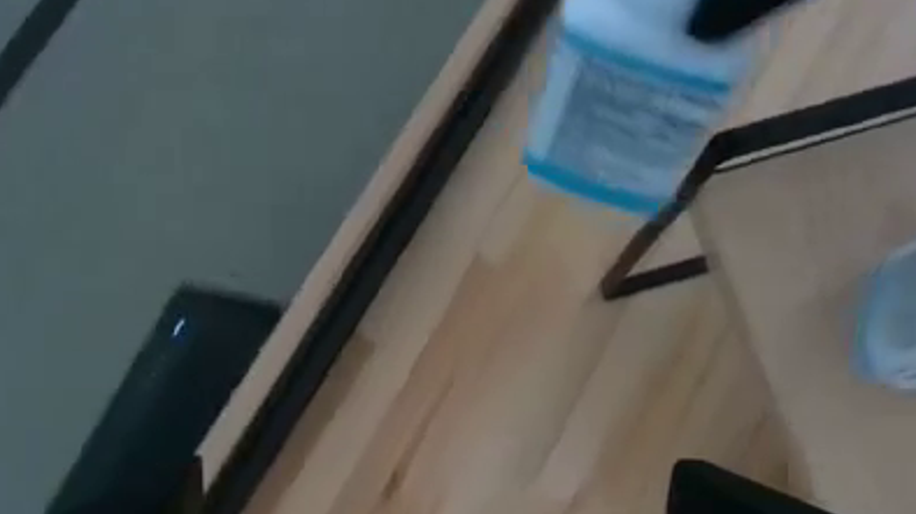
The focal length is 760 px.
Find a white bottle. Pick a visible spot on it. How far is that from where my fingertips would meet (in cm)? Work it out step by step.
Where the fingertips would meet: at (454, 499), depth ≈ 11.0 cm
White bottle: at (640, 82), depth ≈ 18.7 cm
Ahead = object depth - fingertip depth = 18.7 - 11.0 = 7.7 cm
Right of the fingertips ≈ 5.4 cm
Down from the fingertips ≈ -9.0 cm
Total distance = √(ahead² + right² + down²) = √(7.7² + 5.4² + (-9.0)²) = 13.0 cm
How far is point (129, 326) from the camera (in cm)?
133.3
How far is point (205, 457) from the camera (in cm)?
42.8
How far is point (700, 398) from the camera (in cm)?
42.4
